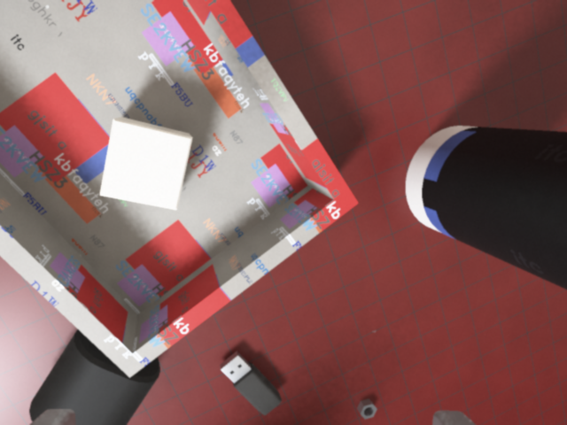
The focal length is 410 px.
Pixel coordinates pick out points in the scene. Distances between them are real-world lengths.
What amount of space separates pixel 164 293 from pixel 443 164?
149 millimetres

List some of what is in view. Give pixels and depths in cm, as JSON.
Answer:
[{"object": "cube", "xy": [145, 163], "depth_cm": 15.4}, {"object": "nut", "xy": [368, 411], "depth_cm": 25.4}, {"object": "plug", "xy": [93, 386], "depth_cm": 17.0}, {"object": "tray", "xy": [42, 143], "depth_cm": 16.9}, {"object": "bottle", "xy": [538, 204], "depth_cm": 14.7}]

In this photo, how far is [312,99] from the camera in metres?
0.199

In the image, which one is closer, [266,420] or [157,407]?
[157,407]

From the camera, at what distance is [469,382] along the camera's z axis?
0.897 feet

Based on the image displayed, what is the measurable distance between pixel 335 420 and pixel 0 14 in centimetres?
26.8

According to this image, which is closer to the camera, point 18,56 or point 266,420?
point 18,56

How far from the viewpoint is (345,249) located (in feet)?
0.736

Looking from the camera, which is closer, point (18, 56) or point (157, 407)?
point (18, 56)

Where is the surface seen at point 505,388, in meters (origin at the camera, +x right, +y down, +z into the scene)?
(0.149, 0.119, 0.284)

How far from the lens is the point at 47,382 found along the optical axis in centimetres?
17.5

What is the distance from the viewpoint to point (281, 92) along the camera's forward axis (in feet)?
0.515

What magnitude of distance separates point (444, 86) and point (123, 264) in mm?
185

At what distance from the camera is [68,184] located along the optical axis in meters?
0.175

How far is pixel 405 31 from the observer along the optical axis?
0.668ft

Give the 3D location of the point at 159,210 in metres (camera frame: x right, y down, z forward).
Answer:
(-0.058, -0.001, 0.189)

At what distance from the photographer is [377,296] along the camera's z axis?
238mm

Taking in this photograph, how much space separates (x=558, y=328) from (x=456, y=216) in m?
0.160
